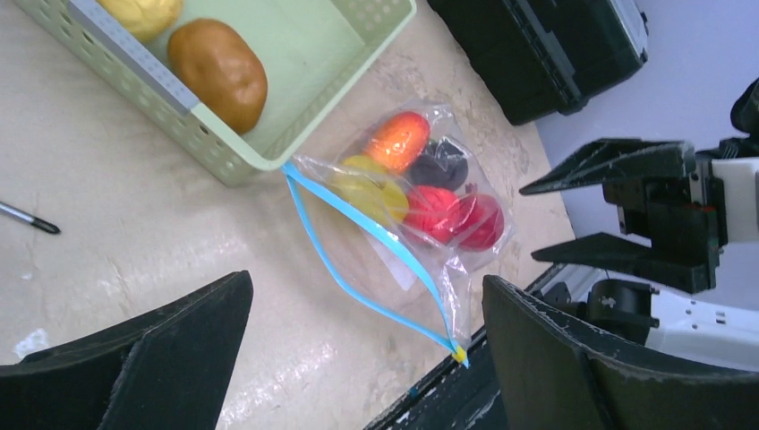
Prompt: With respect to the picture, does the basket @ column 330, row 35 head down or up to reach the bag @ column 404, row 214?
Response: Down.

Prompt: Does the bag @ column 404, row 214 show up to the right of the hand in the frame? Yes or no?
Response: Yes.

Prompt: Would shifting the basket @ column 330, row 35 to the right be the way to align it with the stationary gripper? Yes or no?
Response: Yes.

